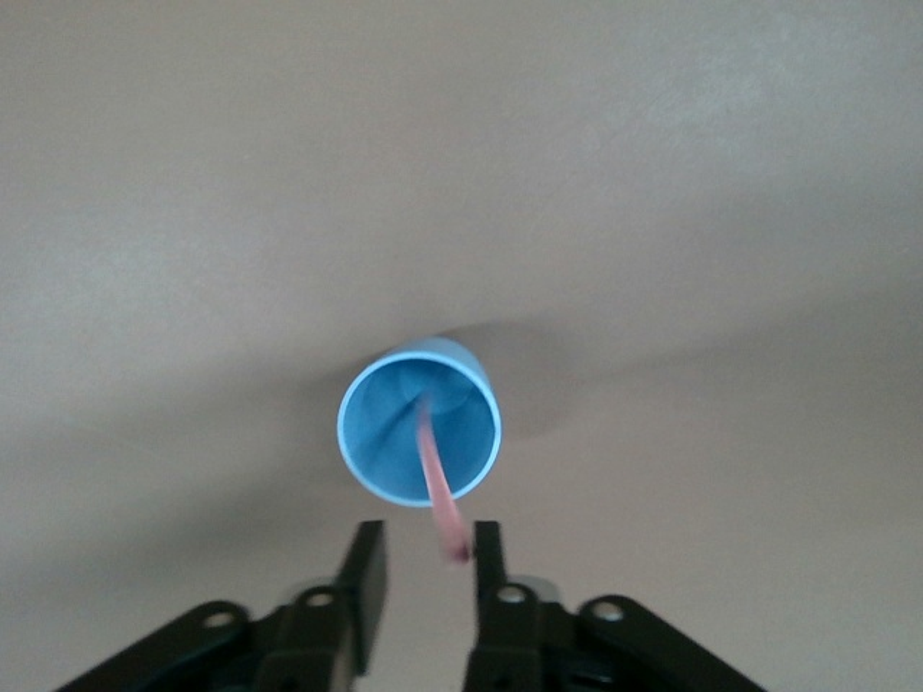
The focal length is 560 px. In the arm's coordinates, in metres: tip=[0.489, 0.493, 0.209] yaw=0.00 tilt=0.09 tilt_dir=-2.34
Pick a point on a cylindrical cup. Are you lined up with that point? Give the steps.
Cylindrical cup: at (377, 467)
Going straight down, the gripper lands at: (466, 382)
Offset right in the image ≈ -0.044 m
Offset up in the image ≈ -0.029 m
Image right, in the arm's axes = (cos(yaw), sin(yaw)) = (cos(0.00), sin(0.00)) = (1.000, 0.000)
Image up, in the arm's axes = (-sin(yaw), cos(yaw)) = (0.000, 1.000)
Move = offset right × image right + offset up × image up = -0.044 × (1.000, 0.000) + (-0.029) × (0.000, 1.000) = (-0.044, -0.029) m
Target = tip + move = (0.489, 0.493) + (-0.044, -0.029) = (0.445, 0.464) m
Length of the move = √((-0.044)² + (-0.029)²) = 0.053 m
Lined up (within 0.02 m)? 0.053 ≥ 0.02, so no
